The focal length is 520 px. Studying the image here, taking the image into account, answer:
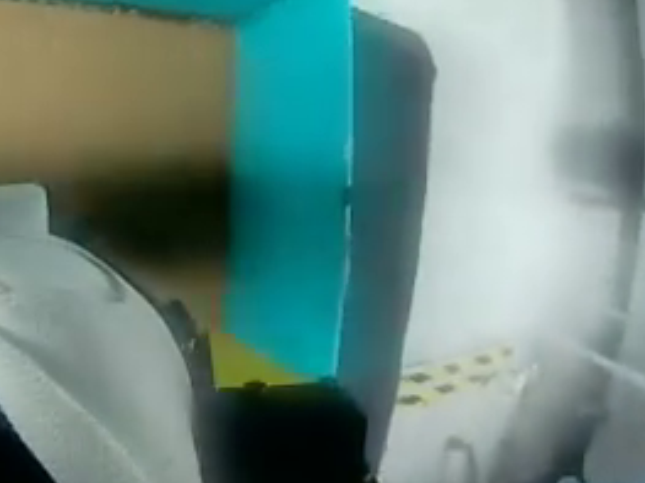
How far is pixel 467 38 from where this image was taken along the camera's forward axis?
1585 mm

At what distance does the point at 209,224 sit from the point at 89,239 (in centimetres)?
9.0

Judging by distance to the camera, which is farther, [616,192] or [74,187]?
[616,192]

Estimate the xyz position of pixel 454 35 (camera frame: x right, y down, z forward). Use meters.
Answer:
(0.458, -0.629, 1.552)

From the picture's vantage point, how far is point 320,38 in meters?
0.27

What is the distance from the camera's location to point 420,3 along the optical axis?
1457 mm

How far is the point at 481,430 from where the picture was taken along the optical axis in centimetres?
201.0

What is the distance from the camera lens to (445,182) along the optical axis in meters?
1.61

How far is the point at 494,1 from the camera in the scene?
1.65 m

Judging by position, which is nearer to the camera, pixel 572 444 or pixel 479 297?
pixel 479 297

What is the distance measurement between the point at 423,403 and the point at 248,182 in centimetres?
158.4

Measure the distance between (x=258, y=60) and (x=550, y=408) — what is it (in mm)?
2518

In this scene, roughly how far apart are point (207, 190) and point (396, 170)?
19.0cm

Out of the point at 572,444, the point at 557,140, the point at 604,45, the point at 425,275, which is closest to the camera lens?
the point at 425,275

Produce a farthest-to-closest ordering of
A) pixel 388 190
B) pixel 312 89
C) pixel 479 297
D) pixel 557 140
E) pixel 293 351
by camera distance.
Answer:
pixel 557 140
pixel 479 297
pixel 388 190
pixel 293 351
pixel 312 89

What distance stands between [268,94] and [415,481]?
1.89 m

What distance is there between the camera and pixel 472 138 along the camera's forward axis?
1651 mm

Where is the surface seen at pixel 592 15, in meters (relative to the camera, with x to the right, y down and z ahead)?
(1.341, -0.933, 2.042)

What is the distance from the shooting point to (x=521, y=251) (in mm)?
1899

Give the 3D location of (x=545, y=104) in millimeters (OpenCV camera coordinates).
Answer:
(907, -479, 1868)

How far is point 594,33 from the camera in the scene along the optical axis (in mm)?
2062

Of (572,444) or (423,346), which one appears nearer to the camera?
(423,346)

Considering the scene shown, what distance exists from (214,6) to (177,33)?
0.05 m
